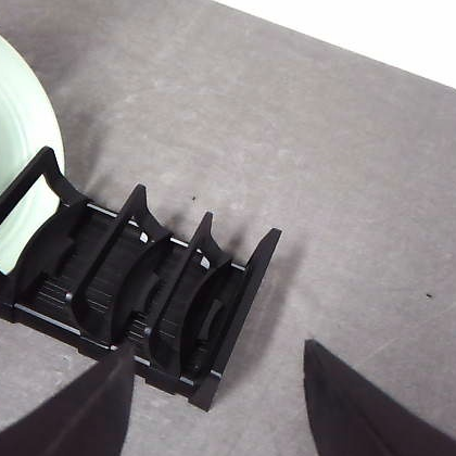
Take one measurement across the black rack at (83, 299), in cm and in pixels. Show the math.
Physical size ~ 12.6 cm
Edge pixels: (76, 346), (142, 186)
Apparent size = sqrt((142 - 76)**2 + (346 - 186)**2) = 173 px
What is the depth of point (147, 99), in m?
0.511
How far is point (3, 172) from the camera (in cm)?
39.4
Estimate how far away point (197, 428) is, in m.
0.347
